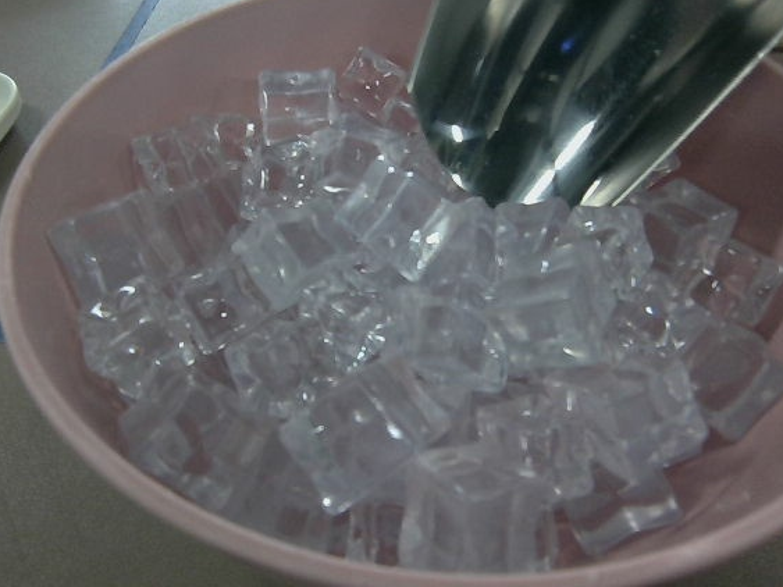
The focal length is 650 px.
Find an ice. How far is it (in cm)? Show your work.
Pixel: (335, 451)
Edges: (306, 472), (422, 388)
Apparent size = √((422 - 306)² + (472 - 388)²) = 143 px
True size ≈ 3.3 cm
Depth = focal length × true size / apparent size = 650 × 3.3 / 143 = 15.0 cm
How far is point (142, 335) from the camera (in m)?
0.156
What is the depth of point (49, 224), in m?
0.158
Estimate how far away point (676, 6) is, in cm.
16.2
